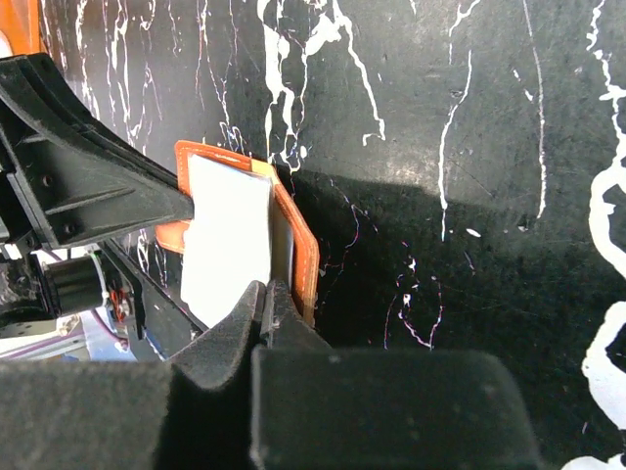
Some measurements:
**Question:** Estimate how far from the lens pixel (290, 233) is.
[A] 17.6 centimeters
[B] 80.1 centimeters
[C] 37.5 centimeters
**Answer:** A

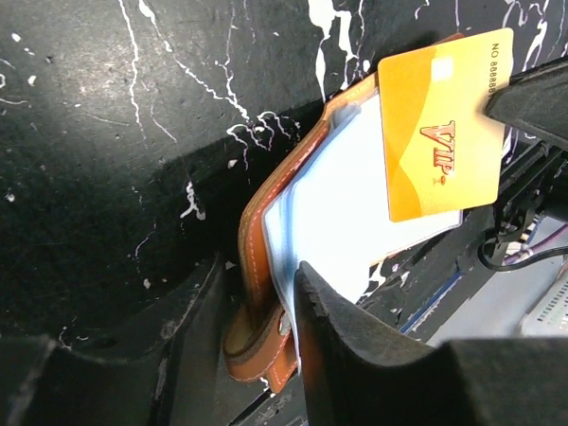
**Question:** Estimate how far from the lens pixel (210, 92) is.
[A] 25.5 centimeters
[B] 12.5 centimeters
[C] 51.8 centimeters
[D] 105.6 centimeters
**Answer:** B

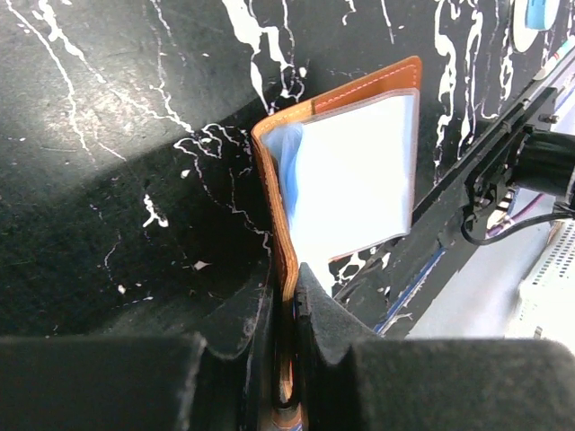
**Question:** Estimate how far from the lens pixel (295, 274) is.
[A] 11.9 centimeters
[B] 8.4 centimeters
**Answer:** A

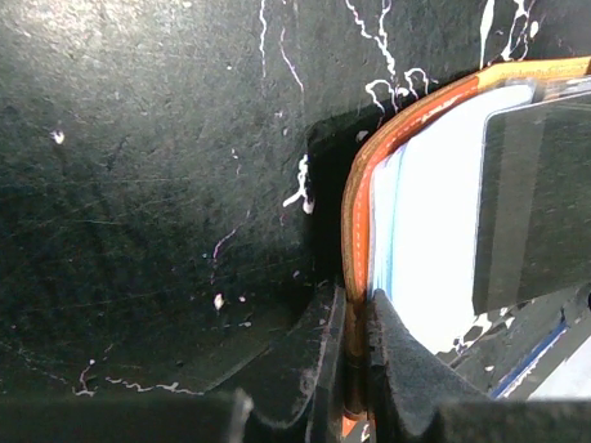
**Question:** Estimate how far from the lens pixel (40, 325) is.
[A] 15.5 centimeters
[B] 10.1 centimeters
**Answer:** B

